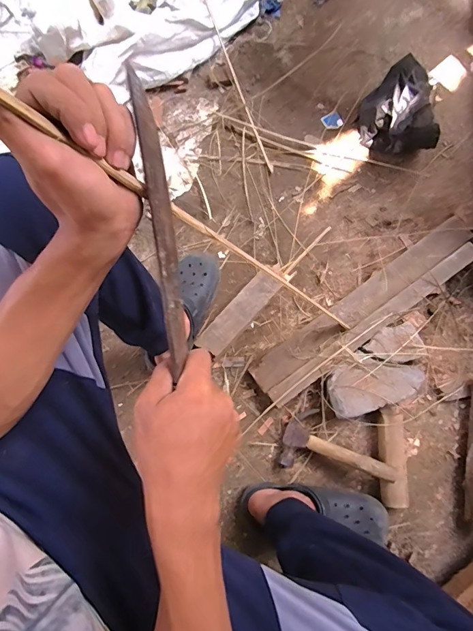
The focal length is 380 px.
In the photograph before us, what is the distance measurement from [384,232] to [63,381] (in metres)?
0.751

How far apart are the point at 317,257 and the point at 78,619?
2.412 ft

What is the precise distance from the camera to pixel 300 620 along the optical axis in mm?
346

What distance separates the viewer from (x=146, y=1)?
0.968 meters

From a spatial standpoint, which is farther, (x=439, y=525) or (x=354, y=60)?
(x=354, y=60)

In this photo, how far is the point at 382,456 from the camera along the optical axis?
735 mm

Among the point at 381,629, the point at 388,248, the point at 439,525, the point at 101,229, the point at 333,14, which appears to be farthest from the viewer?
the point at 333,14

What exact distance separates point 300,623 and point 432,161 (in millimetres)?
908

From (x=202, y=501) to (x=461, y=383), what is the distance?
69.4 cm

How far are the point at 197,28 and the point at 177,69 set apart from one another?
98 mm

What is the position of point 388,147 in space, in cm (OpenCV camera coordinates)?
(35.3, -38.9, 88.5)

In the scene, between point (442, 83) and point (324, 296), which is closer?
point (324, 296)

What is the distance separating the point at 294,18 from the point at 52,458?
1.111 metres

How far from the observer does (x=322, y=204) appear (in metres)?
0.887

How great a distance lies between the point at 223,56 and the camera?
95.0 centimetres

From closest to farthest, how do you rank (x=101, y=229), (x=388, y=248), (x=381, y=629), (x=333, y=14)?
1. (x=101, y=229)
2. (x=381, y=629)
3. (x=388, y=248)
4. (x=333, y=14)

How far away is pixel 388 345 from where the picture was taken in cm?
74.7

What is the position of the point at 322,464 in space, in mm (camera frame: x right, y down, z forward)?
(179, 308, 791)

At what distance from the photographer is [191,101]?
94.8cm

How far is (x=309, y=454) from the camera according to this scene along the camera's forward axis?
0.782 meters

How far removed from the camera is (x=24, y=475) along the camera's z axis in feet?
1.299

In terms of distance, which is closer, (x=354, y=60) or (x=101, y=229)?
(x=101, y=229)

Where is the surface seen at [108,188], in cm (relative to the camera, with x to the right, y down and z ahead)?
(-8.4, -8.4, 25.1)
